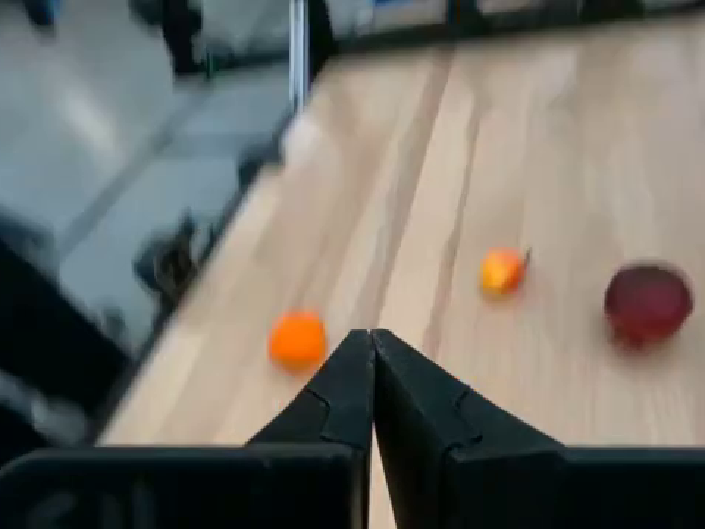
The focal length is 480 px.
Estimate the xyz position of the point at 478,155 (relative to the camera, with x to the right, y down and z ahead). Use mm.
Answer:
(121, -106, 470)

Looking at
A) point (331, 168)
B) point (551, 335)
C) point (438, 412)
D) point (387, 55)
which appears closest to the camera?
point (438, 412)

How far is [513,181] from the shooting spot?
1.421 ft

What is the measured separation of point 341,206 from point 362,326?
14.9 centimetres

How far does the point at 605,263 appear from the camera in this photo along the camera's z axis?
1.151 feet

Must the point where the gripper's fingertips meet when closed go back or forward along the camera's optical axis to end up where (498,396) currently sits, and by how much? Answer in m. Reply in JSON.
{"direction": "forward", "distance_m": 0.193}

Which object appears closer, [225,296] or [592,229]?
[592,229]

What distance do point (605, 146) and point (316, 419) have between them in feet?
1.490

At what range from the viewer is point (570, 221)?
0.385 m

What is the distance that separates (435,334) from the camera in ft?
1.125

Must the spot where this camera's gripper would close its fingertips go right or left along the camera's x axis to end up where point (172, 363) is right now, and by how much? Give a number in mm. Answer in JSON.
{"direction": "left", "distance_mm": 151}

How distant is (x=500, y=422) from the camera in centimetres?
6.5

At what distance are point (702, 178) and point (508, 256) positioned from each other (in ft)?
0.571

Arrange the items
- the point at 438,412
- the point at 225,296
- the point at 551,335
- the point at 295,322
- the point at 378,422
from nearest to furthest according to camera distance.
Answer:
the point at 438,412, the point at 378,422, the point at 551,335, the point at 295,322, the point at 225,296

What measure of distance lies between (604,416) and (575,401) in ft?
0.054

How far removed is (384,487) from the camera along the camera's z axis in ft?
0.915

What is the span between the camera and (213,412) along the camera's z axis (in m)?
0.340

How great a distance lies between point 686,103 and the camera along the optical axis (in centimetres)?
44.9

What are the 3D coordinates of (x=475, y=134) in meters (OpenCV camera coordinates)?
(0.124, -0.133, 0.495)

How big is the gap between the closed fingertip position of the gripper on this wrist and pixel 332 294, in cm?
28.3

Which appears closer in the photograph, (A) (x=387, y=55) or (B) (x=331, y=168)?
(B) (x=331, y=168)

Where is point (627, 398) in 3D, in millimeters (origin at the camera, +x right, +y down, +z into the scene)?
(158, 78, 283)

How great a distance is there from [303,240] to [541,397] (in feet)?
0.802

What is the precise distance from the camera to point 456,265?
382 mm

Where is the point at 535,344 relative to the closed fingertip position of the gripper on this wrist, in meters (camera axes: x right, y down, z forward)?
(0.117, 0.033, 0.211)

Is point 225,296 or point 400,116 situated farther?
point 400,116

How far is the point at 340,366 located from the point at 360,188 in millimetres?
407
